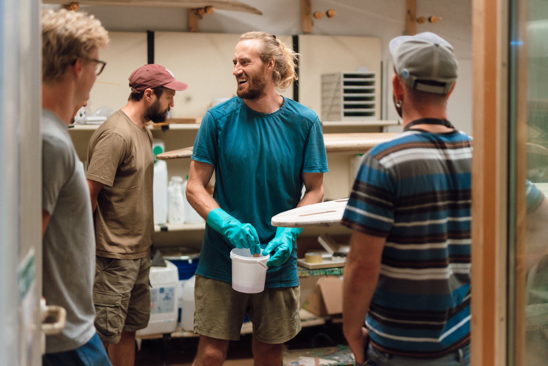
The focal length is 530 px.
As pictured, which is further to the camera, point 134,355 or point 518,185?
point 134,355

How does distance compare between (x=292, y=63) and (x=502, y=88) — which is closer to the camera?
(x=502, y=88)

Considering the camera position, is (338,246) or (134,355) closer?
(134,355)

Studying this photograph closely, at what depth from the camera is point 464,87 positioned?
4543mm

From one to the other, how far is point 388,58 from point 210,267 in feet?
9.44

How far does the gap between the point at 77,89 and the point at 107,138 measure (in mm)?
1485

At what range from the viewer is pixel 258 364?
90.8 inches

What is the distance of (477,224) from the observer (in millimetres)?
1208

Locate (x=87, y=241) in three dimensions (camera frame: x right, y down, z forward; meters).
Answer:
(-0.42, 0.13, 1.21)

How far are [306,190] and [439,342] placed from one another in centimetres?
115

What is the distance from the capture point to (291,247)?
2.17m

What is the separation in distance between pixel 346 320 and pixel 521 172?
1.80ft

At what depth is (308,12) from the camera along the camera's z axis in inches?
162

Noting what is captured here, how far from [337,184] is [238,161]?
2184 millimetres

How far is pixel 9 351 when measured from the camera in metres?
0.90

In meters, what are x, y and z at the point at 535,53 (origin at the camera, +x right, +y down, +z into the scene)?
(0.62, -0.30, 1.24)

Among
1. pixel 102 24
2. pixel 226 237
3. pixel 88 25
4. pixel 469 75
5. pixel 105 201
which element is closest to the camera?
pixel 88 25

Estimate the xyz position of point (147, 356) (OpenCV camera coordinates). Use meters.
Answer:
(-0.89, 1.22, 3.72)

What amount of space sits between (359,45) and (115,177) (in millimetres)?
2421

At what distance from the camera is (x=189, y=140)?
3.98 meters

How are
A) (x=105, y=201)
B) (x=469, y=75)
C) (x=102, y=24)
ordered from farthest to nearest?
(x=469, y=75), (x=102, y=24), (x=105, y=201)

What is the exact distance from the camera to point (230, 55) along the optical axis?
155 inches

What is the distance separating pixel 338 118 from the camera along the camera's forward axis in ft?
12.9
